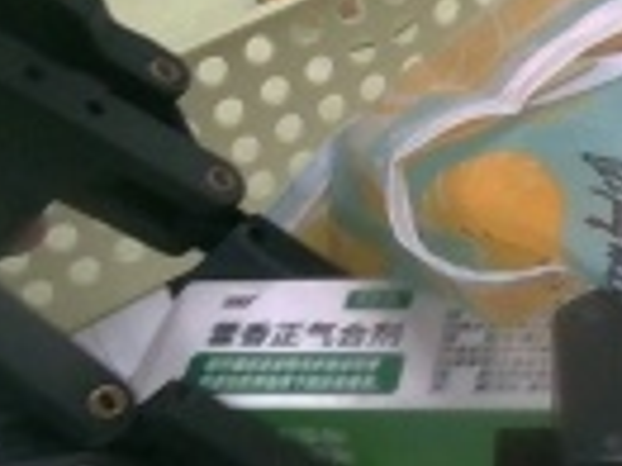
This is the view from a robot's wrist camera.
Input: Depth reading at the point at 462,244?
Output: 15.6 centimeters
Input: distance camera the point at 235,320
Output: 17.8 centimeters
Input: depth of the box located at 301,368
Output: 16.6 centimeters
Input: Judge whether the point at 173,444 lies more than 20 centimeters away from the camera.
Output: nope
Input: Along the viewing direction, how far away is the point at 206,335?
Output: 17.8 centimeters
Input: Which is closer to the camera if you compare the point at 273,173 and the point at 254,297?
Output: the point at 254,297
